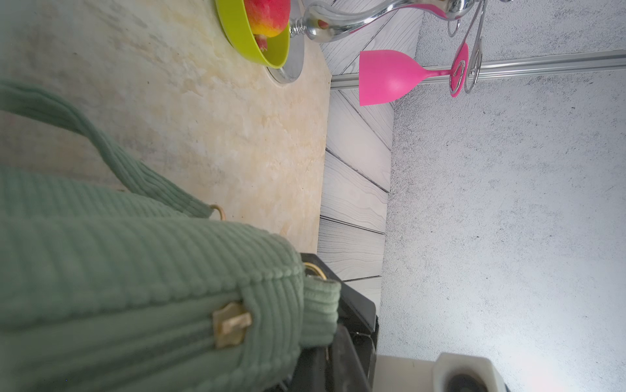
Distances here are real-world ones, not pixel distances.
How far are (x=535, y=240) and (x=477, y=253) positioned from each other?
0.481 ft

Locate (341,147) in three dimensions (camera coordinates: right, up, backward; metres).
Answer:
(0.073, 0.186, -0.731)

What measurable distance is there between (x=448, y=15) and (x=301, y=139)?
0.323m

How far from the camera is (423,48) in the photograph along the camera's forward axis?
0.601m

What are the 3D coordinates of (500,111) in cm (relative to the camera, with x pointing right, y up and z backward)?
(51.7, 26.0, -62.9)

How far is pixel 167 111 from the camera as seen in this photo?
8.03 inches

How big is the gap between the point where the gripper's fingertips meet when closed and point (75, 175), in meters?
0.187

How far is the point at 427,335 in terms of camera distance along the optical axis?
671mm

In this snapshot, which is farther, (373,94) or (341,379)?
(373,94)

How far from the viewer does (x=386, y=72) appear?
367 mm

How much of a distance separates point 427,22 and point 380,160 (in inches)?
13.17

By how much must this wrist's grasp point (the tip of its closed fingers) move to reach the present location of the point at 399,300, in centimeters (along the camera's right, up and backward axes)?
(25.0, -22.2, -60.0)

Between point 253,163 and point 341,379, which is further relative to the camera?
point 253,163

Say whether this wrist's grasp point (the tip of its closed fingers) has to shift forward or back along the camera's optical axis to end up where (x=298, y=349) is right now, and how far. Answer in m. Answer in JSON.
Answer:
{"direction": "back", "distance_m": 0.024}

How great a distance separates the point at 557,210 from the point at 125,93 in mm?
903

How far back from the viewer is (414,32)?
0.550m

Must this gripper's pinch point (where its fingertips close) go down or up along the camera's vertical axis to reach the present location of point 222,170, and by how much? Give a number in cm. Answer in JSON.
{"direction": "up", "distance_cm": 9.4}

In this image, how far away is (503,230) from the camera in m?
0.622

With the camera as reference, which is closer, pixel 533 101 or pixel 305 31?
pixel 305 31

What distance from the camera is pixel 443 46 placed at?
0.588 m

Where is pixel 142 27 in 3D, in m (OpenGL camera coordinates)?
(-0.145, 0.138, -0.179)

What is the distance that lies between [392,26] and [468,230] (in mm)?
554

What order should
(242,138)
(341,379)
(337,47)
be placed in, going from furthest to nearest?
(337,47) → (242,138) → (341,379)

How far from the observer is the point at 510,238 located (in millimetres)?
617

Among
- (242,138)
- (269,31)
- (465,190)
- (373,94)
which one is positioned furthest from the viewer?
(465,190)

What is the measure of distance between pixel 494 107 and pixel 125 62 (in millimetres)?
818

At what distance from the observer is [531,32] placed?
52.5 cm
